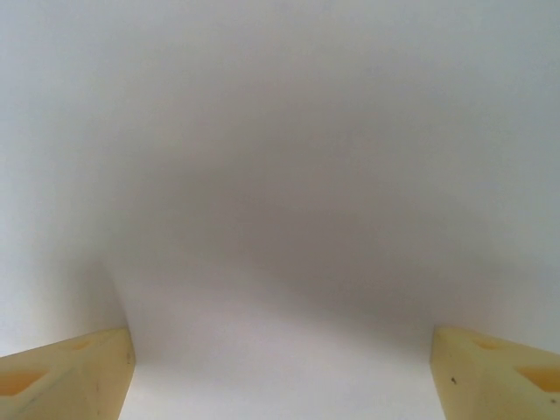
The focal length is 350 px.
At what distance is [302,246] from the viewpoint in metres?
0.082

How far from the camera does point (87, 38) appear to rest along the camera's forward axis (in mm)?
66

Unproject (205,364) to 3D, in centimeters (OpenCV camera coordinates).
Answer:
(-2.1, 4.1, 9.4)

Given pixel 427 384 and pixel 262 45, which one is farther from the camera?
pixel 427 384

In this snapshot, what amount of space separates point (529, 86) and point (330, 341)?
0.075 metres

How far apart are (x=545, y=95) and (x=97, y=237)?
0.104m

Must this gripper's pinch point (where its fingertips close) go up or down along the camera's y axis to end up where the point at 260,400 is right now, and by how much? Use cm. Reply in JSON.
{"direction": "down", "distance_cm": 1.8}

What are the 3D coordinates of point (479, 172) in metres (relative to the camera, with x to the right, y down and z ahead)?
(0.045, -0.009, 0.077)

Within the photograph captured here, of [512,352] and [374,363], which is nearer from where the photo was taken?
[512,352]

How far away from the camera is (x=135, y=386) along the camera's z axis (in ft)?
0.316

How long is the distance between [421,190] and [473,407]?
0.048 metres

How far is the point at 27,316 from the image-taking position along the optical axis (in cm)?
8.8

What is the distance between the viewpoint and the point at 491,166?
7.6 cm

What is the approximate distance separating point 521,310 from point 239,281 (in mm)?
74

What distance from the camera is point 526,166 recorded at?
7.6 centimetres

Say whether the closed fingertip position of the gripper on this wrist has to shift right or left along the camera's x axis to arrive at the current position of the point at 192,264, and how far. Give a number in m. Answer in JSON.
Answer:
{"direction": "left", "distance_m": 0.022}

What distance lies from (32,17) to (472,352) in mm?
112

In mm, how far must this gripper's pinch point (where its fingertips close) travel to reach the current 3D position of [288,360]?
5

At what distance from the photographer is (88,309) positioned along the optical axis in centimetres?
8.7

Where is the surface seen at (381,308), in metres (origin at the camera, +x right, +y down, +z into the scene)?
(0.026, 0.024, 0.088)

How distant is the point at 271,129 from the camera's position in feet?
0.239

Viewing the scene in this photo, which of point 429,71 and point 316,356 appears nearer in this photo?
point 429,71

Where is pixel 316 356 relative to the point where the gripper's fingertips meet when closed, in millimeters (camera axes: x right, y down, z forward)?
(9, 4, 0)

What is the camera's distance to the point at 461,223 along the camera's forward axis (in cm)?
8.1

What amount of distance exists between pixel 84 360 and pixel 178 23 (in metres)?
0.072
